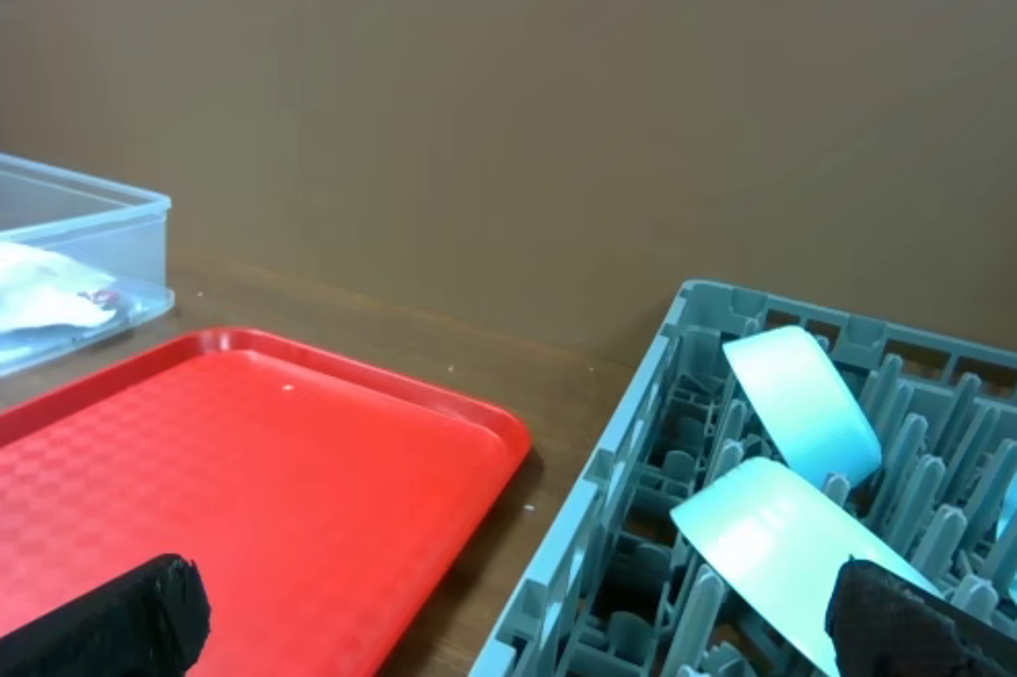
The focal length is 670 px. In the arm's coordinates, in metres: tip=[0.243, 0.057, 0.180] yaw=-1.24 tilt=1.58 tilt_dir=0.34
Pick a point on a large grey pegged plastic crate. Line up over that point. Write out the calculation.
Large grey pegged plastic crate: at (624, 638)
Spot straight below the gripper: below the image
Gap right in the image ≈ 0.075 m
Gap up in the image ≈ 0.157 m
Image right, in the arm's axes = (cos(yaw), sin(yaw)) = (cos(-1.24), sin(-1.24)) = (0.325, -0.946)
Image up, in the arm's axes = (-sin(yaw), cos(yaw)) = (0.946, 0.325)
Move = gap right × image right + gap up × image up = 0.075 × (0.325, -0.946) + 0.157 × (0.946, 0.325) = (0.173, -0.020) m
Target = tip + move = (0.243, 0.057) + (0.173, -0.020) = (0.416, 0.037) m
Length of the move = √(0.173² + (-0.020)²) = 0.174 m
Lined up already (within 0.02 m)? 0.174 ≥ 0.02, so no
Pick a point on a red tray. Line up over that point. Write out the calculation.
Red tray: at (248, 453)
Spot straight below the gripper: below the image
Gap right in the image ≈ -0.149 m
Gap up in the image ≈ 0.290 m
Image right, in the arm's axes = (cos(yaw), sin(yaw)) = (cos(-1.24), sin(-1.24)) = (0.325, -0.946)
Image up, in the arm's axes = (-sin(yaw), cos(yaw)) = (0.946, 0.325)
Move = gap right × image right + gap up × image up = -0.149 × (0.325, -0.946) + 0.290 × (0.946, 0.325) = (0.226, 0.235) m
Target = tip + move = (0.243, 0.057) + (0.226, 0.235) = (0.469, 0.292) m
Length of the move = √(0.226² + 0.235²) = 0.326 m
Lined up already (within 0.02 m)? 0.326 ≥ 0.02, so no
